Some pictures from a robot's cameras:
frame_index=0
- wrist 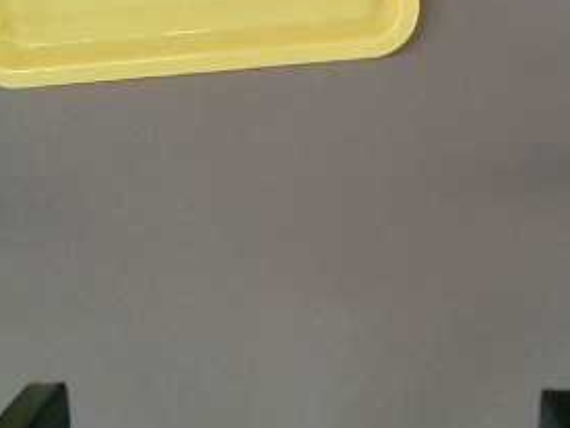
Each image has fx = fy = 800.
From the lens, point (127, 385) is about 738 mm away.
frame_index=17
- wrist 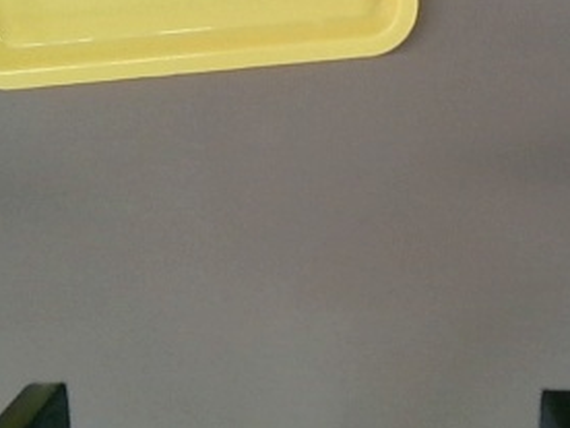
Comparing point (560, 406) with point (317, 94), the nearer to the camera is point (560, 406).
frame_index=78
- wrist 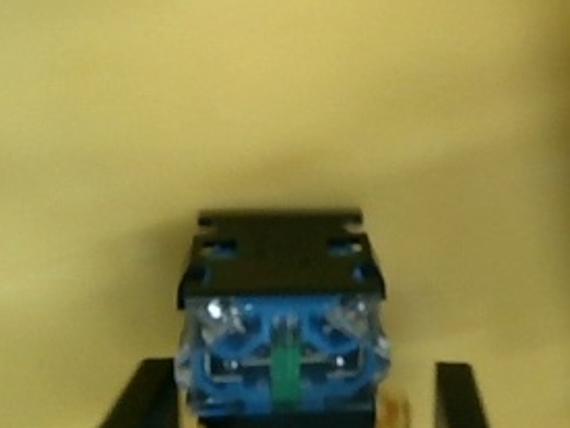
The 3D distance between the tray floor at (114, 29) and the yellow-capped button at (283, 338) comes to 61 mm.
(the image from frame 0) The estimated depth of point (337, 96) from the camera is 617 mm.
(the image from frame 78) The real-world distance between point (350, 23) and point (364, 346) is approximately 57 mm.
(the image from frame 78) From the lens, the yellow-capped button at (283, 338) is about 143 mm away.
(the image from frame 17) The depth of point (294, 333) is 700 mm.
